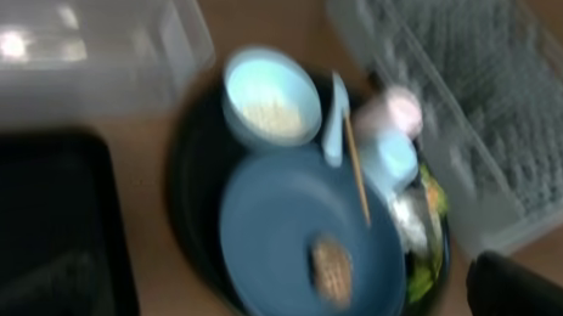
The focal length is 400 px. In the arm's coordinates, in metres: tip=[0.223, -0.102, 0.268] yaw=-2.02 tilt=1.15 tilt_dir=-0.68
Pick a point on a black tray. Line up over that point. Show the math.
Black tray: pixel (207, 153)
Where the gripper would land: below the picture
Error right in the picture ~ 0.042 m
Error up in the picture ~ 0.205 m
Picture right, in the arm's axes = (cos(yaw), sin(yaw)) = (cos(-2.02), sin(-2.02)) = (-0.434, -0.901)
Picture up, in the arm's axes = (-sin(yaw), cos(yaw)) = (0.901, -0.434)
Move = error right * picture right + error up * picture up = 0.042 * (-0.434, -0.901) + 0.205 * (0.901, -0.434) = (0.166, -0.127) m
Target = tip + move = (0.223, -0.102) + (0.166, -0.127) = (0.389, -0.229) m
Length of the move = sqrt(0.166**2 + (-0.127)**2) = 0.209 m
Already lined up (within 0.02 m)? 0.209 >= 0.02, so no
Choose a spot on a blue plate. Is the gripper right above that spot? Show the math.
Blue plate: pixel (291, 202)
Where the gripper would land: below the picture
Error right in the picture ~ 0.143 m
Error up in the picture ~ 0.169 m
Picture right, in the arm's axes = (cos(yaw), sin(yaw)) = (cos(-2.02), sin(-2.02)) = (-0.434, -0.901)
Picture up, in the arm's axes = (-sin(yaw), cos(yaw)) = (0.901, -0.434)
Move = error right * picture right + error up * picture up = 0.143 * (-0.434, -0.901) + 0.169 * (0.901, -0.434) = (0.090, -0.202) m
Target = tip + move = (0.223, -0.102) + (0.090, -0.202) = (0.313, -0.304) m
Length of the move = sqrt(0.090**2 + (-0.202)**2) = 0.221 m
Lined up (within 0.02 m)? 0.221 >= 0.02, so no
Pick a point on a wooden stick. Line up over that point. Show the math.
Wooden stick: pixel (348, 125)
Where the gripper would land: below the picture
Error right in the picture ~ 0.204 m
Error up in the picture ~ 0.272 m
Picture right, in the arm's axes = (cos(yaw), sin(yaw)) = (cos(-2.02), sin(-2.02)) = (-0.434, -0.901)
Picture up, in the arm's axes = (-sin(yaw), cos(yaw)) = (0.901, -0.434)
Move = error right * picture right + error up * picture up = 0.204 * (-0.434, -0.901) + 0.272 * (0.901, -0.434) = (0.157, -0.302) m
Target = tip + move = (0.223, -0.102) + (0.157, -0.302) = (0.380, -0.404) m
Length of the move = sqrt(0.157**2 + (-0.302)**2) = 0.340 m
Already lined up (within 0.02 m)? 0.340 >= 0.02, so no
